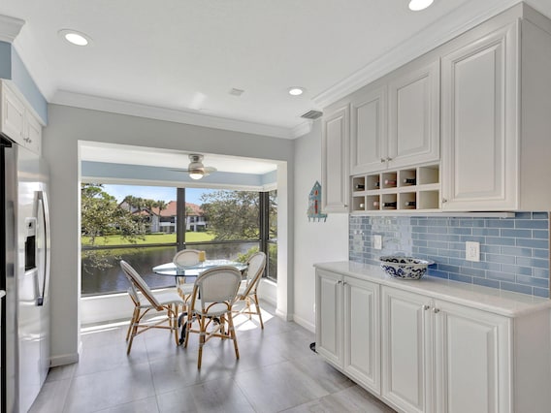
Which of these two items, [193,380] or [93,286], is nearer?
[193,380]

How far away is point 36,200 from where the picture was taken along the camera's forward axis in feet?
7.58

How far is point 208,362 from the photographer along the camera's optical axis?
9.99ft

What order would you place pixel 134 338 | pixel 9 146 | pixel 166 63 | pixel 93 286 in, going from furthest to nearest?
pixel 93 286, pixel 134 338, pixel 166 63, pixel 9 146

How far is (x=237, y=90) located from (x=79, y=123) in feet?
5.26

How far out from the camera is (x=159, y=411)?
7.45ft

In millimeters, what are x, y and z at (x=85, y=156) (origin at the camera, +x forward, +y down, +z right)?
(4411, -725, -2752)

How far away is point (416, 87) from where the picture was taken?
2.13 meters

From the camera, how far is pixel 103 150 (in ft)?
13.5

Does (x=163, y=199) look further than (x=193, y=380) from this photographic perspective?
Yes

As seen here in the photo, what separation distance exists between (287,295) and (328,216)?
1.35 m

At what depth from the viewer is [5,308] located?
1.85 metres

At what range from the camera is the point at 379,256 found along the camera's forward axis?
2.86 metres

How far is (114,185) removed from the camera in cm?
494

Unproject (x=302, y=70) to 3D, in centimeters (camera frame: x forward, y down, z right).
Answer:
(252, -112, 22)

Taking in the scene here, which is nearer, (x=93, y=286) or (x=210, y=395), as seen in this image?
(x=210, y=395)

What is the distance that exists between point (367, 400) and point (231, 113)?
307 centimetres

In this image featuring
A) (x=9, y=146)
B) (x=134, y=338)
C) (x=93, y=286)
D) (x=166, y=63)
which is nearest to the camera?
(x=9, y=146)

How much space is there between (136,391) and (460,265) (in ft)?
8.98

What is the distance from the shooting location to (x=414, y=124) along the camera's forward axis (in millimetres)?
2141

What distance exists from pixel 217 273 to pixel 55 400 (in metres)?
1.59

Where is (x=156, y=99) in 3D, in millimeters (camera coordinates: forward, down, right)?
(3067, -1079, -1196)

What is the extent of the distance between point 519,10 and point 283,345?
3.38m
